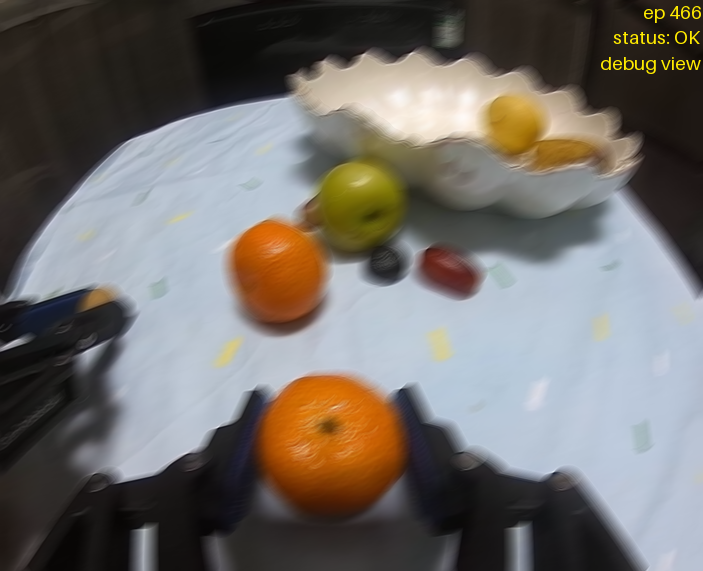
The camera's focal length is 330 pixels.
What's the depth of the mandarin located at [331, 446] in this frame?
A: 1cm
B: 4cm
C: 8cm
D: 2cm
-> C
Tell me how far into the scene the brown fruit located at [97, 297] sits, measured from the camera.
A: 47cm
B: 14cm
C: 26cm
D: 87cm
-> B
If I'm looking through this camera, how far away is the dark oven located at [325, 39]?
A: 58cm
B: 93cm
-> A
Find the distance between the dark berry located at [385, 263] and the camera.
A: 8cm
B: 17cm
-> B
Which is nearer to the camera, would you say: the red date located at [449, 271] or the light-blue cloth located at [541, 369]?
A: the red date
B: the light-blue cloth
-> B
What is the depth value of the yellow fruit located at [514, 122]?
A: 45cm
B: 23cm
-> B
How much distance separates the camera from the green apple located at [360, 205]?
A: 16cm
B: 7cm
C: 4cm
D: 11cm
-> A
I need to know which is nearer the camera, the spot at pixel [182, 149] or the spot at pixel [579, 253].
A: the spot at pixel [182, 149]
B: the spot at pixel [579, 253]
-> B
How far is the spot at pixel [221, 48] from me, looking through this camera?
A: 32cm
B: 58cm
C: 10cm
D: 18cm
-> B
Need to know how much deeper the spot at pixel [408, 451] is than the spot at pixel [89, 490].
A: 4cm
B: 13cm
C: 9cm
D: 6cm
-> A
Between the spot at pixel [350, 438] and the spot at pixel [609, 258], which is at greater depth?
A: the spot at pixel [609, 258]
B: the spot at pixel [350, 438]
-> A
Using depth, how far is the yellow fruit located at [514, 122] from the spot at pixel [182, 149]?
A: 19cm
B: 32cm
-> B
